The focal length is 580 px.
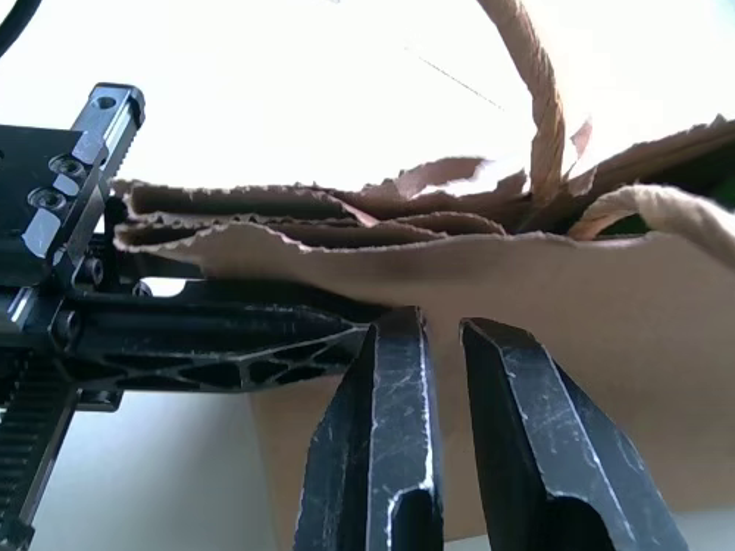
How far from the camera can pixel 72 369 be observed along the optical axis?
0.115 meters

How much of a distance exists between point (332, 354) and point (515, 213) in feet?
0.140

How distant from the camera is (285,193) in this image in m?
0.108

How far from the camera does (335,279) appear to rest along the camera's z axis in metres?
0.103

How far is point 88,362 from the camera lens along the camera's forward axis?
0.373ft

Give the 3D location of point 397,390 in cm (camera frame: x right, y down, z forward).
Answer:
(0.4, 1.4, 7.0)

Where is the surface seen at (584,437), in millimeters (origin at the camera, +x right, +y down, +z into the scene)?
(25, 18, 65)

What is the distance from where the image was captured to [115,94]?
5.69 inches

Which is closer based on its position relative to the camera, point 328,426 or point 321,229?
point 328,426

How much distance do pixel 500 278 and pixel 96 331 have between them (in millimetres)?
76

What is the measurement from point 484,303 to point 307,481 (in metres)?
0.046

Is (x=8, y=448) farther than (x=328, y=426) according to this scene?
Yes

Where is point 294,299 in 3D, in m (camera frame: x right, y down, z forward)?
(-0.013, 0.004, 0.109)

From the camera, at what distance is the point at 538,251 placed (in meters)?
0.088

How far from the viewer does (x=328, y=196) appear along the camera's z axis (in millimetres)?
106

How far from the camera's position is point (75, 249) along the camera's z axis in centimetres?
11.5

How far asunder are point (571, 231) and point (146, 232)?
0.082 meters

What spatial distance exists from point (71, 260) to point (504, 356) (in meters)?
0.085

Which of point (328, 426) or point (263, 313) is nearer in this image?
point (328, 426)

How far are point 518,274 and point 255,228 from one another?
4.6cm

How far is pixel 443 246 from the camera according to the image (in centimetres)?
9.2
